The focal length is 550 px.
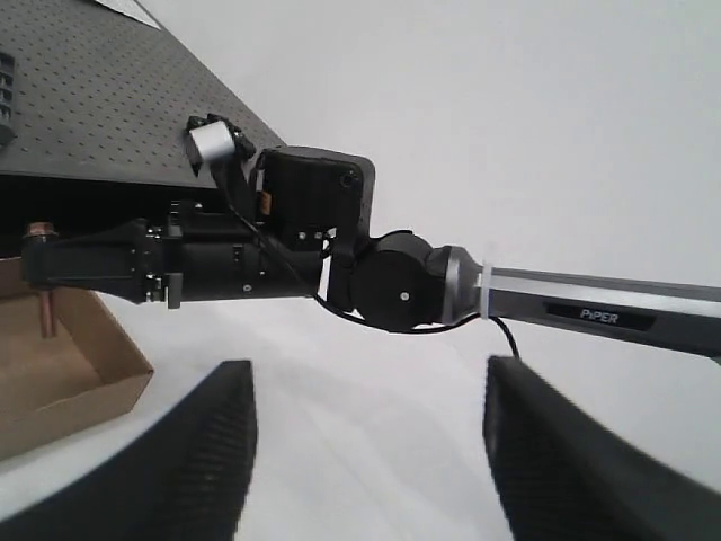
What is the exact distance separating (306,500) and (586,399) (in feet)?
1.479

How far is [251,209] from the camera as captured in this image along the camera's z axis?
14.17 inches

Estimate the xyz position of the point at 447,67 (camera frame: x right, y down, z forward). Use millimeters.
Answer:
(133, -276, 857)

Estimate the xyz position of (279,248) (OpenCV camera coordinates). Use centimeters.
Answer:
(-5.3, 0.1, 35.9)

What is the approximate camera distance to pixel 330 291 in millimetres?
381

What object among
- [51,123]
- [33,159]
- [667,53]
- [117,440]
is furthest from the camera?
[667,53]

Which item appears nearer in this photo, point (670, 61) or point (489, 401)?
point (489, 401)

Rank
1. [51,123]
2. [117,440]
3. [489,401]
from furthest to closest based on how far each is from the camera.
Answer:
[51,123] > [117,440] > [489,401]

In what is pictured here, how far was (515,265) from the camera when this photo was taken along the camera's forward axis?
2.692 feet

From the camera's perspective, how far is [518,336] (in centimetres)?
81.1

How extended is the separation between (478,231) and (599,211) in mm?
173

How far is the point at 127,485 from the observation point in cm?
7.2

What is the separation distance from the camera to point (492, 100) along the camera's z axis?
823 millimetres

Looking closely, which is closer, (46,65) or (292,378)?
(292,378)

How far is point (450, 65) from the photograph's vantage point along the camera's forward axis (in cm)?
85.4

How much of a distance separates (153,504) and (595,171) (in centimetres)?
77.6

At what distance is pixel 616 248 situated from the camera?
74.5cm

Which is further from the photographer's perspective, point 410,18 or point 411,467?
point 410,18

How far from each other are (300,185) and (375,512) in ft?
1.111

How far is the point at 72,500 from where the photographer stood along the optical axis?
6.9 cm

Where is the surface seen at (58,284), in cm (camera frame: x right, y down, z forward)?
(-16.9, 2.1, 31.2)

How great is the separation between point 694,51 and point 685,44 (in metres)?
0.014

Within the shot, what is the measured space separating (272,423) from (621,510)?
50.6 cm
